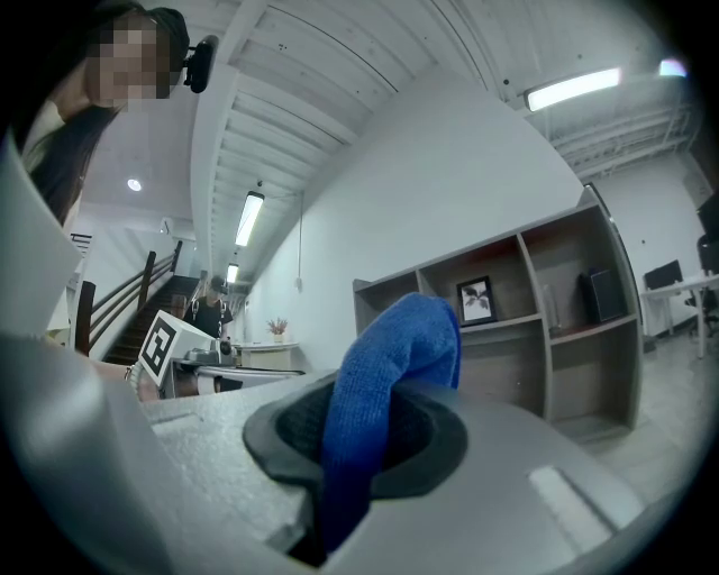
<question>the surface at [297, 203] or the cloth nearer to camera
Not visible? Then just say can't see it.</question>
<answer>The cloth</answer>
